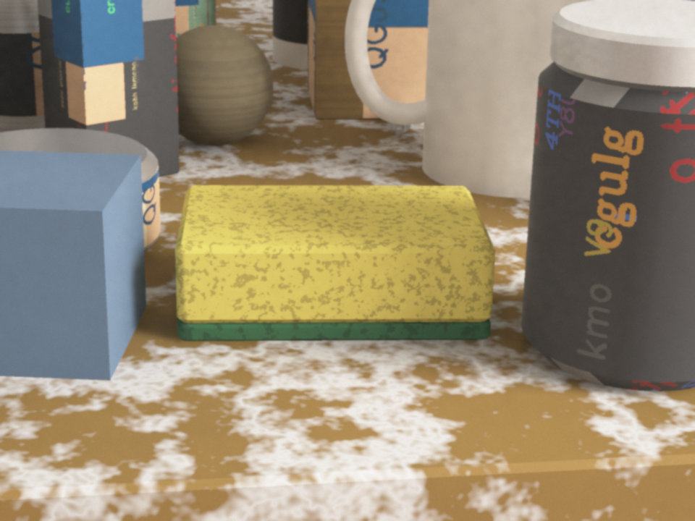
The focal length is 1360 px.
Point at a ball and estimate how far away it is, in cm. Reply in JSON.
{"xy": [221, 85], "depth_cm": 62.0}
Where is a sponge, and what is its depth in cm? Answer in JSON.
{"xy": [332, 264], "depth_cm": 43.2}
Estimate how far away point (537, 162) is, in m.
0.414
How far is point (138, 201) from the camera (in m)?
0.446
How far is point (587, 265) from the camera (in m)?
0.400
